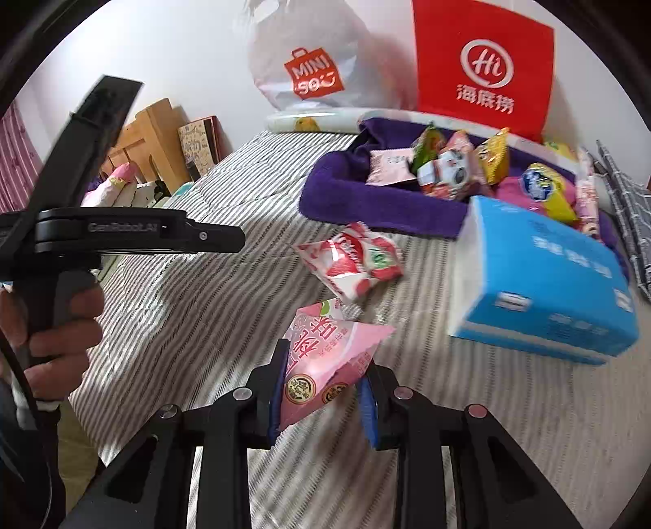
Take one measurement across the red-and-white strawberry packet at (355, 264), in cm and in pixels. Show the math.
Actual size ≈ 4.6 cm
Opposite edges: (338, 233), (370, 290)
Size in the image = √((370 - 338)² + (290 - 233)²) = 65 px
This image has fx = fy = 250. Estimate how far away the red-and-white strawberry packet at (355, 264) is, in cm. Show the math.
Depth = focal length · actual size / size in the image = 250 · 4.6 / 65 = 17.7 cm
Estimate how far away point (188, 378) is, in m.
0.149
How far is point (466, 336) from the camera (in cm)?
13.6
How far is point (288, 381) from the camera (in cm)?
8.7
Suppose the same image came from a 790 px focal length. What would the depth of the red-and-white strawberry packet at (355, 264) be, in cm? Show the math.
Depth = focal length · actual size / size in the image = 790 · 4.6 / 65 = 55.9 cm
